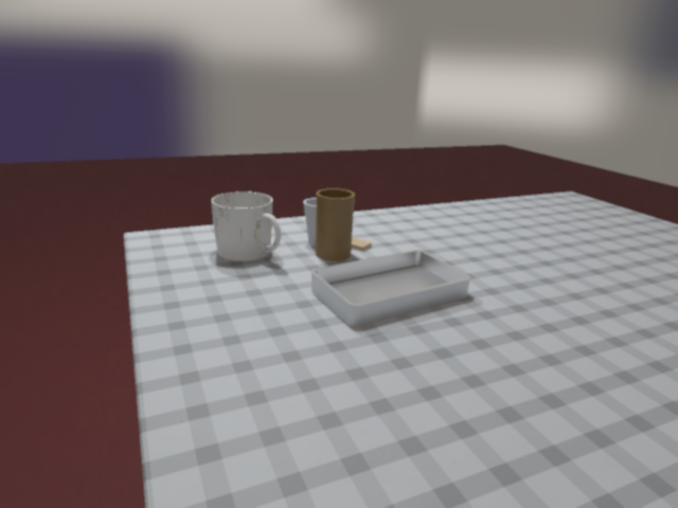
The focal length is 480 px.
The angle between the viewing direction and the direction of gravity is 68°.
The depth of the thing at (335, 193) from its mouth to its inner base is 10.4 cm.
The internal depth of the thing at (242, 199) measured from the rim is 8.8 cm.
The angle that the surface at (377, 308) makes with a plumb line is 0°.
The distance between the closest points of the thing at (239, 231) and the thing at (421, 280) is 9.7 cm.
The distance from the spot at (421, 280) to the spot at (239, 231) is 29.4 cm.
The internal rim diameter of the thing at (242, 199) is 9.5 cm.
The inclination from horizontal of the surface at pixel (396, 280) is 0°.
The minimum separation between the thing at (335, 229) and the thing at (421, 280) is 6.9 cm.
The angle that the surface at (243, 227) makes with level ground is 89°.
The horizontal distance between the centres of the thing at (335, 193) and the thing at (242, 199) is 15.3 cm.
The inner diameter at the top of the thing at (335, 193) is 5.6 cm.
